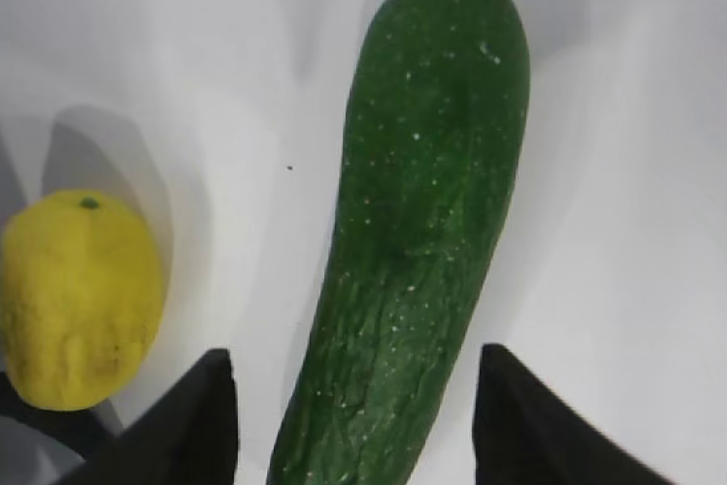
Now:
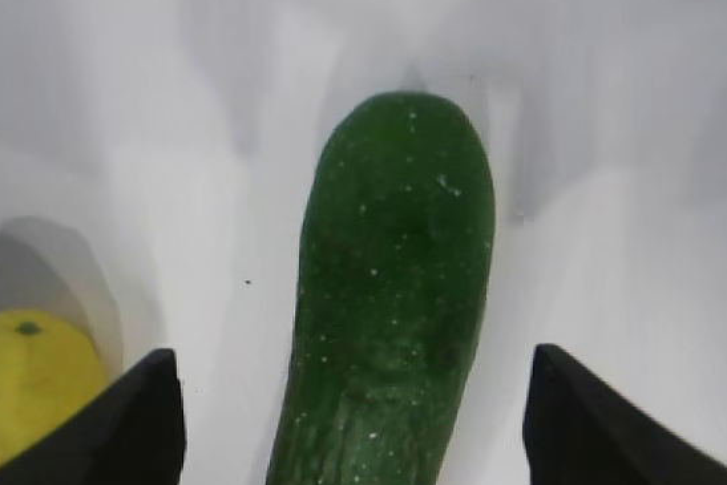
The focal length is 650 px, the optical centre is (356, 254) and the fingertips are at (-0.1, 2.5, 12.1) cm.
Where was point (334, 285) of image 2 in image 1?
[378, 151]
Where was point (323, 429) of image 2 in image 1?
[365, 285]
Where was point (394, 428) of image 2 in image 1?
[430, 282]
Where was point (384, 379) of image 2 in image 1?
[423, 236]
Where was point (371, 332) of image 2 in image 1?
[412, 193]
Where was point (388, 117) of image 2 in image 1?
out of view
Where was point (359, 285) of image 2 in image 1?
[402, 149]
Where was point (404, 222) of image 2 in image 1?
[447, 87]
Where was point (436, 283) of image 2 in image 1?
[474, 146]
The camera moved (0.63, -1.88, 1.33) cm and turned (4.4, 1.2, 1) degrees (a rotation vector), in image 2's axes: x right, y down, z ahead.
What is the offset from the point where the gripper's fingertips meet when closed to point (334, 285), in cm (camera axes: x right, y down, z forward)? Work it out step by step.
Match in image 1: (378, 151)
Lens distortion: small
With the camera's turn undone = (378, 151) rotated by (-4.4, -1.2, -1) degrees = (363, 201)
Shift in y = 201 - 285 = -84 px
Pixels from centre = 201 - 254 = -53 px
Depth = (focal length * move down - pixels from centre * move ahead) / shift = (650 * (-1.88) - (-53) * 1.33) / (-84) = (-1222 - (-70.49)) / (-84) = -1151.51 / (-84) = 13.7 cm
Right of the camera = (x - centre x) * depth / focal length = (334 - 356) * 13.7 / 650 = -0.5 cm
Down from the camera = (y - centre y) * depth / focal length = (285 - 254) * 13.7 / 650 = 0.7 cm
From the fingertips = (right, down, depth) - fingertips = (-0.5, 0.7, 13.7) - (-0.1, 2.5, 12.1) = (-0.4, -1.8, 1.6) cm
Would closing now pinch that exact spot? no
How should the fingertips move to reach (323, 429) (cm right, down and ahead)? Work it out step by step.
Match in image 1: (365, 285)
Lens distortion: small
With the camera's turn undone = (365, 285) rotated by (-4.4, -1.2, -1) degrees = (352, 335)
Shift in y = 335 - 429 = -94 px
Pixels from centre = 335 - 254 = 81 px
Depth = (focal length * move down - pixels from centre * move ahead) / shift = (650 * (-1.88) - 81 * 1.33) / (-94) = (-1222 - 107.73) / (-94) = -1329.73 / (-94) = 14.1 cm
Right of the camera = (x - centre x) * depth / focal length = (323 - 356) * 14.1 / 650 = -0.7 cm
Down from the camera = (y - centre y) * depth / focal length = (429 - 254) * 14.1 / 650 = 3.8 cm
From the fingertips = (right, down, depth) - fingertips = (-0.7, 3.8, 14.1) - (-0.1, 2.5, 12.1) = (-0.6, 1.3, 2.0) cm
Would closing now pinch that exact spot? no
